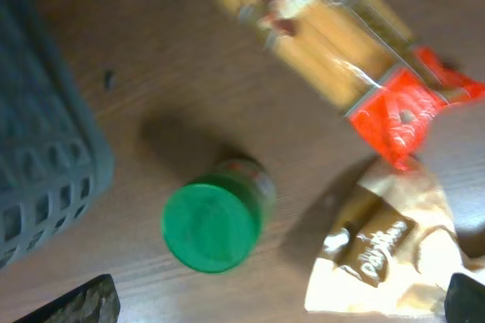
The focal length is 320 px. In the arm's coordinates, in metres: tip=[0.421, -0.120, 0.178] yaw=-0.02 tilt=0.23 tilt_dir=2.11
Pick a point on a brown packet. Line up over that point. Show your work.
Brown packet: at (389, 260)
Going straight down, the gripper lands at: (312, 166)
Offset right in the image ~ 0.064 m
Offset up in the image ~ -0.068 m
Image right, in the arm's axes = (cos(yaw), sin(yaw)) = (cos(-0.02), sin(-0.02)) = (1.000, -0.020)
Image up, in the arm's axes = (-sin(yaw), cos(yaw)) = (0.020, 1.000)
Move = offset right * image right + offset up * image up = 0.064 * (1.000, -0.020) + (-0.068) * (0.020, 1.000) = (0.063, -0.069) m
Target = tip + move = (0.421, -0.120) + (0.063, -0.069) = (0.484, -0.189) m
Distance to move = sqrt(0.063**2 + (-0.069)**2) = 0.093 m
Lined up to begin with (within 0.02 m)? 0.093 >= 0.02, so no
